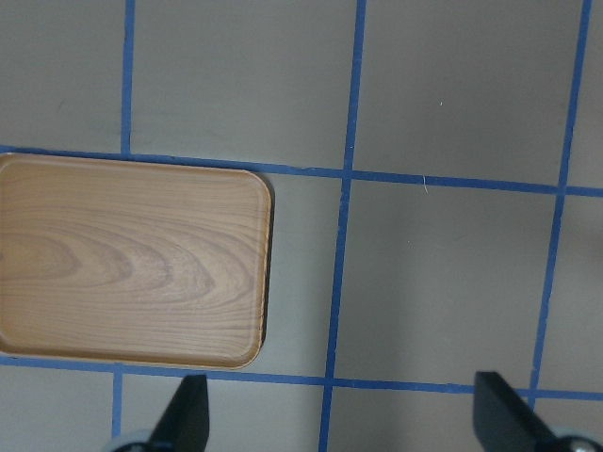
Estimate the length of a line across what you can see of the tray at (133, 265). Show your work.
Physical size ≈ 22.6 cm
Edge pixels: (124, 361), (138, 163)
Size in pixels = √((138 - 124)² + (361 - 163)²) = 198 px
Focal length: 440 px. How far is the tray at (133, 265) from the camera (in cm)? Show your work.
Distance from the camera = focal length · physical size / size in pixels = 440 · 22.6 / 198 = 50.2 cm
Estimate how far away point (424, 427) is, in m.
0.518
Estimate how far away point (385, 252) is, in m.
0.494
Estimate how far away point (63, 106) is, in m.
0.468
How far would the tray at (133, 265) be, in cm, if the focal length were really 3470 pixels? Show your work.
Distance from the camera = focal length · physical size / size in pixels = 3470 · 22.6 / 198 = 396.1 cm
